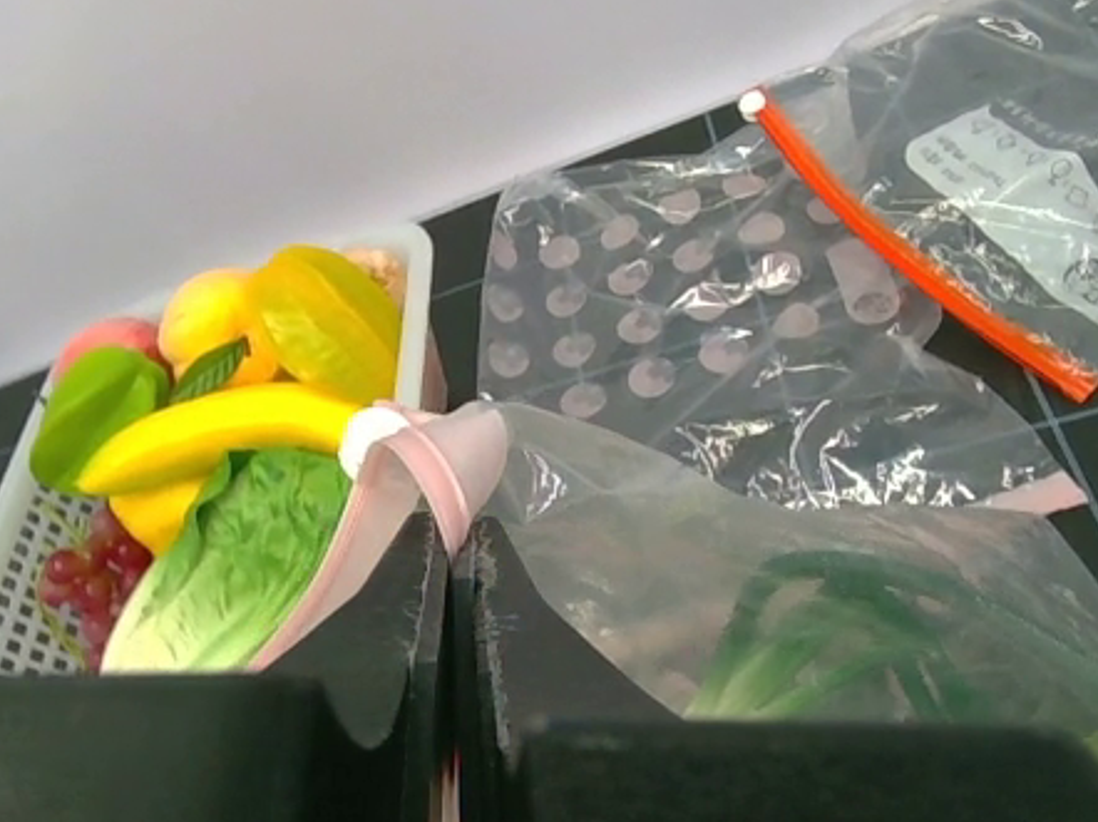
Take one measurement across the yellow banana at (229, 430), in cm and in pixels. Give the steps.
Physical size ≈ 13.3 cm
Opposite edges: (93, 457), (356, 406)
Apparent size = √((356 - 93)² + (457 - 406)²) = 268 px
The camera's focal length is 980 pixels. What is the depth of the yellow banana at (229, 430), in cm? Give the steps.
Distance = focal length × physical size / apparent size = 980 × 13.3 / 268 = 48.6 cm
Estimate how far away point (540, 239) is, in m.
0.618
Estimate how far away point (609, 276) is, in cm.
58.4
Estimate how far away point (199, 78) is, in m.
0.642
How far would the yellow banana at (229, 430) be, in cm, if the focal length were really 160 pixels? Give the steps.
Distance = focal length × physical size / apparent size = 160 × 13.3 / 268 = 7.9 cm
